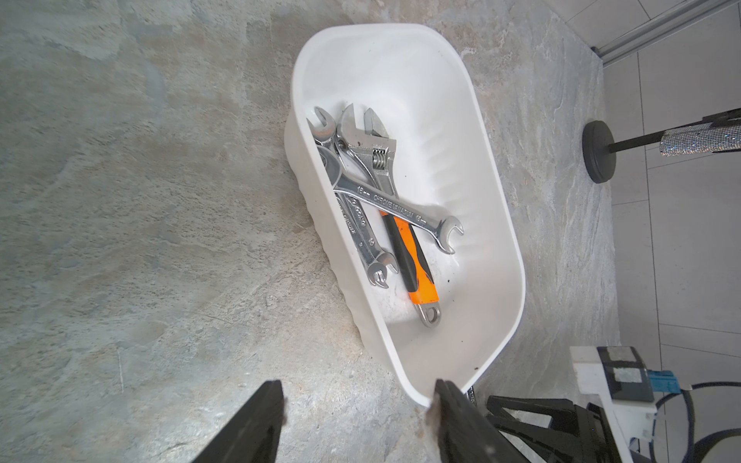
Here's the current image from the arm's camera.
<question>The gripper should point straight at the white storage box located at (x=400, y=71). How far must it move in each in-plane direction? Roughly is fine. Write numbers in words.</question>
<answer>right by thirty-two millimetres; up by one hundred seven millimetres</answer>
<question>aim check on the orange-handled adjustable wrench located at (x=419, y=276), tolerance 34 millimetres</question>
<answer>no</answer>
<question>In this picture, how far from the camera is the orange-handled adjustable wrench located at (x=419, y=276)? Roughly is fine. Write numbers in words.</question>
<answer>two hundred thirty-four millimetres</answer>
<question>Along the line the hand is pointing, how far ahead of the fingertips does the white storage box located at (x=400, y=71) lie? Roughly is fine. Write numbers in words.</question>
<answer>one hundred eighty-seven millimetres</answer>
